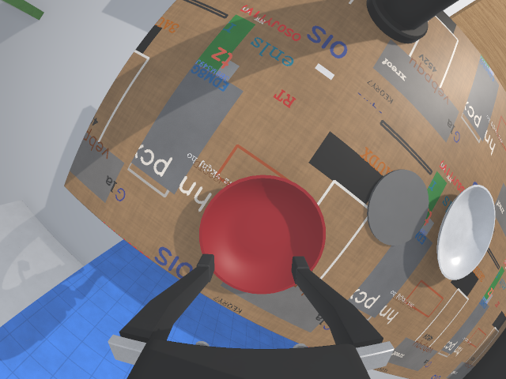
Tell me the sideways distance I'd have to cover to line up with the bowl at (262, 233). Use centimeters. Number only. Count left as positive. -0.9
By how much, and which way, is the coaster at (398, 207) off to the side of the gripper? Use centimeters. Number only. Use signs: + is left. -17.3
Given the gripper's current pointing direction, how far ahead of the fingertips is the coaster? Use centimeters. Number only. 8.4
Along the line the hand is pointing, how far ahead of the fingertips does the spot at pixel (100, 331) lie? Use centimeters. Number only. 14.6
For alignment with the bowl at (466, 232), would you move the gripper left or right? right
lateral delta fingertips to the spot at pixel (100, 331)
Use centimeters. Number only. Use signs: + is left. 31.4
